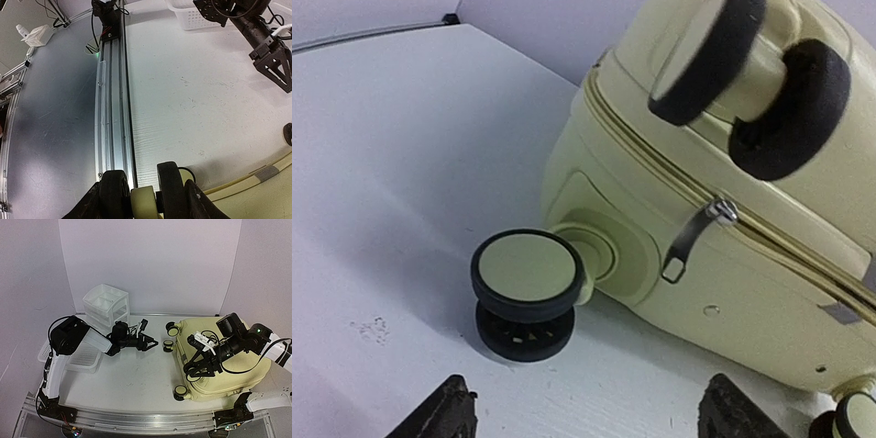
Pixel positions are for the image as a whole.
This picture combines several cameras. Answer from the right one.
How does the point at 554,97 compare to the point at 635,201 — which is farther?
the point at 554,97

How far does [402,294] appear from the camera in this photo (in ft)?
0.605

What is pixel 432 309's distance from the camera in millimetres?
189

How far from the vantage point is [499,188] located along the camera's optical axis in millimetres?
292

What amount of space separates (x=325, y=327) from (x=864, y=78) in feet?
0.939

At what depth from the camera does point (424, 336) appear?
0.574 ft

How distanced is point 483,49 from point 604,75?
1.227ft

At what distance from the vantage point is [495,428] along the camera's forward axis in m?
0.159

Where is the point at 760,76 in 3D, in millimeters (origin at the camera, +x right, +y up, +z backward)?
(55, 44, -103)

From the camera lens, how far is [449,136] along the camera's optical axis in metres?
0.305

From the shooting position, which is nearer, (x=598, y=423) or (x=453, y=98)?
(x=598, y=423)

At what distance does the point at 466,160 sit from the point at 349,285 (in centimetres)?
15.2

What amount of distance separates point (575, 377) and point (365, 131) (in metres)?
0.235

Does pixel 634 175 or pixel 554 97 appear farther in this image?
pixel 554 97

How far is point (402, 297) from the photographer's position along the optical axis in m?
0.184

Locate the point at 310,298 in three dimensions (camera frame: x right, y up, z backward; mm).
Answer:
(-137, -41, -153)

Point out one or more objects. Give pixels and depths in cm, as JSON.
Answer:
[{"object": "luggage", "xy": [777, 276], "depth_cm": 18.2}]

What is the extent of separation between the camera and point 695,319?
0.228 meters
